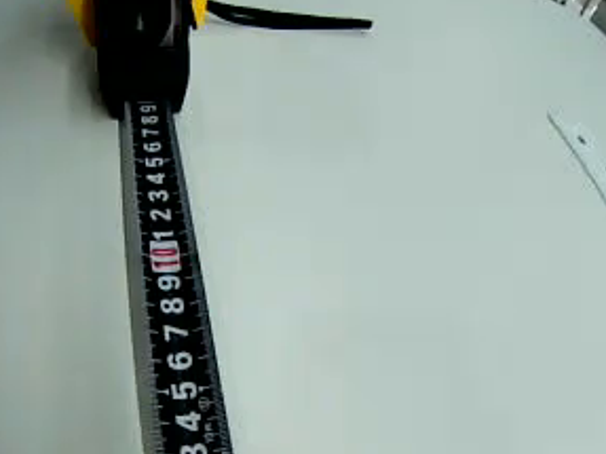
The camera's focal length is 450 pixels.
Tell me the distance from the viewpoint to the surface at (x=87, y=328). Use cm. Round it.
about 14 cm
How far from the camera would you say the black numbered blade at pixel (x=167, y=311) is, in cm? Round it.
about 14 cm
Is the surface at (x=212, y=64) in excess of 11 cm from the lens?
yes
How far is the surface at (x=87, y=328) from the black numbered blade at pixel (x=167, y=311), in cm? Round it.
about 3 cm
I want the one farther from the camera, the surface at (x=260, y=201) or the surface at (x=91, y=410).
the surface at (x=260, y=201)
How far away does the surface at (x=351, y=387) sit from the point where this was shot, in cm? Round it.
about 15 cm
